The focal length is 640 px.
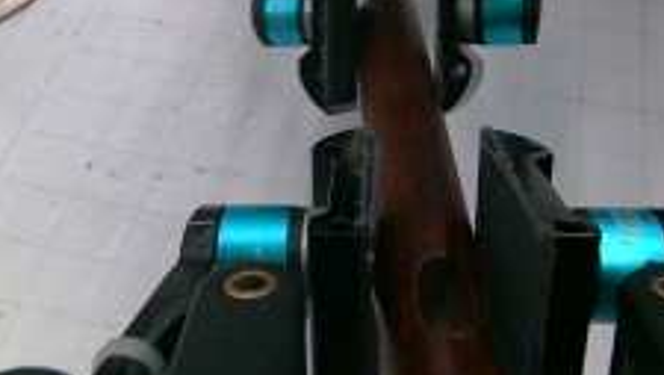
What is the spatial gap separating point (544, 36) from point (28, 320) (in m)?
0.21

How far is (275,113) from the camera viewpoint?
0.24m

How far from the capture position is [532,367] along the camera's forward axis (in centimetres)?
7.2

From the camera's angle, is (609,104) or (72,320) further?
(609,104)

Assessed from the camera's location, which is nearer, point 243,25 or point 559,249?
point 559,249

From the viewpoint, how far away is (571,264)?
6.6cm

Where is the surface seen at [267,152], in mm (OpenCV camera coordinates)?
(-23, -13, 228)

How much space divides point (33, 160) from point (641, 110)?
22.1cm

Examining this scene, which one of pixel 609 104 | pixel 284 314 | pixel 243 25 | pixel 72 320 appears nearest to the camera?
pixel 284 314

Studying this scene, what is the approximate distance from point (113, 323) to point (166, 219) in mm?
36

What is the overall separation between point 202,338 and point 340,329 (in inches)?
0.77

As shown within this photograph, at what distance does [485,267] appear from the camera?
0.09 metres

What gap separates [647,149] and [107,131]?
0.20 metres

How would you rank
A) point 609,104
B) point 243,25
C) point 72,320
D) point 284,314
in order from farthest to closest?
1. point 243,25
2. point 609,104
3. point 72,320
4. point 284,314

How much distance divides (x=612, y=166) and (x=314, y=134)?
0.11 meters

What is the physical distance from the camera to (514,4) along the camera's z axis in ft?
0.49

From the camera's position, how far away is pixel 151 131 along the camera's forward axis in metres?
0.23

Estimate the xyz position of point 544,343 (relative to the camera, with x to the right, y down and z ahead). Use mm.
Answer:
(23, 17, 70)

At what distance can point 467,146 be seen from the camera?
8.96 inches

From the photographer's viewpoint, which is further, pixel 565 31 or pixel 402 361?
pixel 565 31

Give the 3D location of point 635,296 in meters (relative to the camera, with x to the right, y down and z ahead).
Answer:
(0.031, 0.011, 0.064)

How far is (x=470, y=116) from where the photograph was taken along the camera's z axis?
23.3 centimetres

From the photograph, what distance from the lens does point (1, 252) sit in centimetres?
21.4
